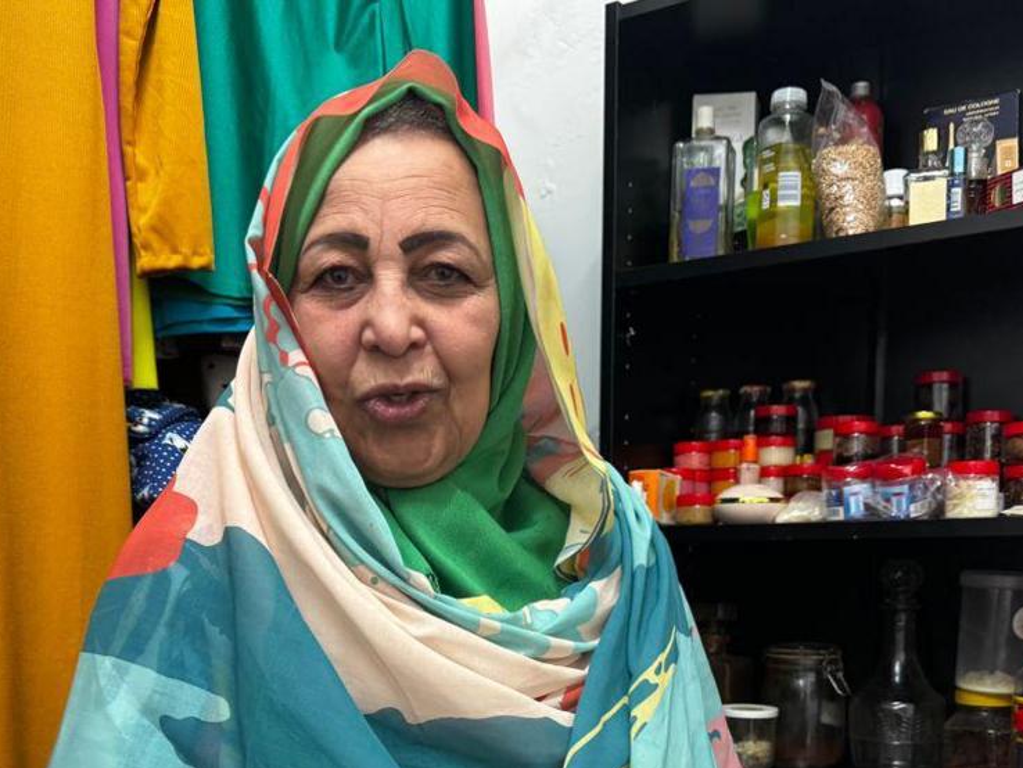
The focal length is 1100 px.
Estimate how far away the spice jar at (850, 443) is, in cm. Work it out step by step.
Opposite edges: (830, 441), (880, 441)
Real size ≈ 6.9 cm
Size in pixels = 880 − 830 = 50 px
Depth = focal length × real size / size in pixels = 1100 × 6.9 / 50 = 151.8 cm
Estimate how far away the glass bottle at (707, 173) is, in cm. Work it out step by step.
Opposite edges: (706, 105), (699, 259)
Real size ≈ 22.7 cm
Size in pixels = √((706 − 699)² + (259 − 105)²) = 154 px
Depth = focal length × real size / size in pixels = 1100 × 22.7 / 154 = 162.1 cm
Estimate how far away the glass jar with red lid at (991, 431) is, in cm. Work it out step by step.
Opposite edges: (988, 408), (988, 460)
Real size ≈ 7.0 cm
Size in pixels = 460 − 408 = 52 px
Depth = focal length × real size / size in pixels = 1100 × 7.0 / 52 = 148.1 cm
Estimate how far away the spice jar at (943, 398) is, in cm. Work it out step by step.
Opposite edges: (945, 369), (945, 420)
Real size ≈ 7.4 cm
Size in pixels = 420 − 369 = 51 px
Depth = focal length × real size / size in pixels = 1100 × 7.4 / 51 = 159.6 cm
